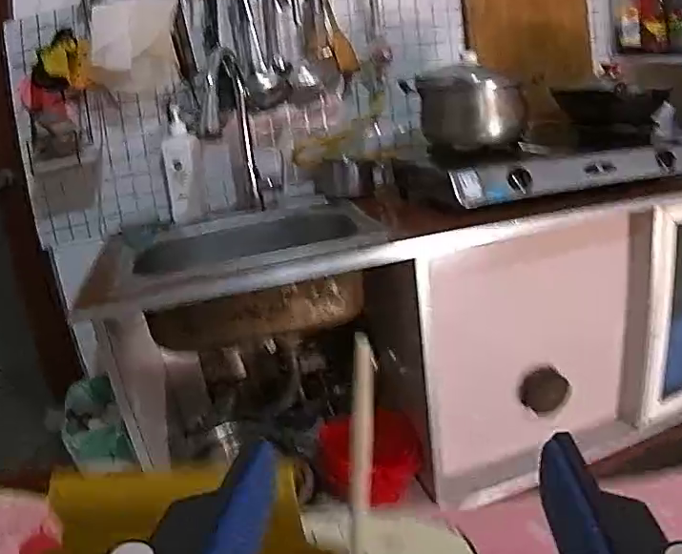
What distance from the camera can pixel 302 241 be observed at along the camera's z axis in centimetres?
113.3

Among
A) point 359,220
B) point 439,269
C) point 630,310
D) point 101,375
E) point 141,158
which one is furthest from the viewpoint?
point 101,375

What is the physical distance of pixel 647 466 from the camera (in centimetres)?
133.0

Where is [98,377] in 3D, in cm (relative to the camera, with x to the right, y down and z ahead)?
(-68.6, 27.5, 154.2)

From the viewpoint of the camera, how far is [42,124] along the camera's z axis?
3.854 feet

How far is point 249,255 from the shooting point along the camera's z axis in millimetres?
1102

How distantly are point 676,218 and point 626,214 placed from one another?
0.13 m

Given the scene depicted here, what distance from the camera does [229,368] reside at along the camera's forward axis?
1.56 meters

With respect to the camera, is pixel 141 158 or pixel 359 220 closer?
pixel 359 220

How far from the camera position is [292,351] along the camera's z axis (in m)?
1.46

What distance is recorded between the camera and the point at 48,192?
1.37 m

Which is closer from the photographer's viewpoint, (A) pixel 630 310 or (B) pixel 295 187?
(A) pixel 630 310

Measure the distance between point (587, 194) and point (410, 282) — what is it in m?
0.44

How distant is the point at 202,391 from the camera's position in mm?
1630

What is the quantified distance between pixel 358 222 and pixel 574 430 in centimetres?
77.1

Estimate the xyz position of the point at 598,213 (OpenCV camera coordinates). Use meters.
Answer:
(0.519, -0.133, 1.109)

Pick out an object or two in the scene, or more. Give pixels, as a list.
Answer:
- thin wooden stick (361,446)

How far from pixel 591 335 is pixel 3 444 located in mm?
1695
